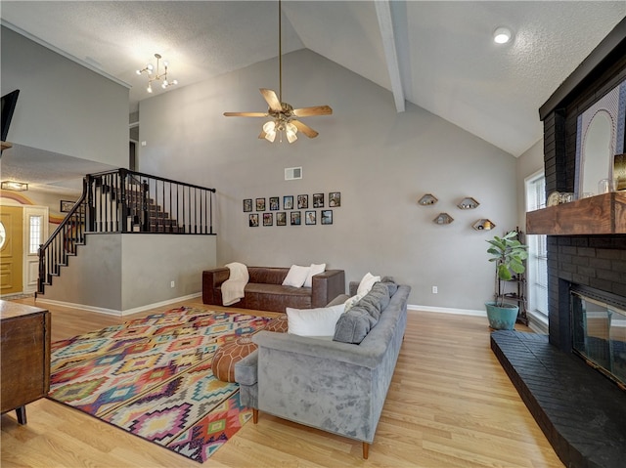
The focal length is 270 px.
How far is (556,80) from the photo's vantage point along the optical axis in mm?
2457

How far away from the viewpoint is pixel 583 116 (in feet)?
7.72

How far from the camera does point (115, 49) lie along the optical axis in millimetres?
5328

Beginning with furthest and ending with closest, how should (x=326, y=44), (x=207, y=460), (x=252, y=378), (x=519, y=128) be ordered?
(x=326, y=44)
(x=519, y=128)
(x=252, y=378)
(x=207, y=460)

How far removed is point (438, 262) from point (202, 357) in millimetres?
3986

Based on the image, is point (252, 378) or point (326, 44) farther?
point (326, 44)

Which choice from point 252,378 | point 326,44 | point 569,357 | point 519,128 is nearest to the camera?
point 252,378

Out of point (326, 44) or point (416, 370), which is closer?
point (416, 370)

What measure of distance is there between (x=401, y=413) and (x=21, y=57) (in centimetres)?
694

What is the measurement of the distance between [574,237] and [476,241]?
2160 millimetres

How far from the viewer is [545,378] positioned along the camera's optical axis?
2182mm

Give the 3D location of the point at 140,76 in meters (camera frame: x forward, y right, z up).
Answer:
(6.53, -4.14, 3.78)

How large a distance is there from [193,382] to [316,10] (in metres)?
5.18

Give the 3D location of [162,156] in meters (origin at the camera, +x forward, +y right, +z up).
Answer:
(7.50, -4.14, 2.13)

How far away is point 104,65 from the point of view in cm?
593

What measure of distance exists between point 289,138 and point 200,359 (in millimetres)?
3074

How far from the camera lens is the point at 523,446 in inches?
68.3

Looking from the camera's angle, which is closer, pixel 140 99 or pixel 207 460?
pixel 207 460

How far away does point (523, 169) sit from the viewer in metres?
4.10

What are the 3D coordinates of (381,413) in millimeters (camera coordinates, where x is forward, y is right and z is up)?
(2076, 526, -1374)

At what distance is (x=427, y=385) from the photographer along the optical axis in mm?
2447

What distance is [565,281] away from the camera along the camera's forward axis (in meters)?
2.67

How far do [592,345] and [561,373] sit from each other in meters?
0.41
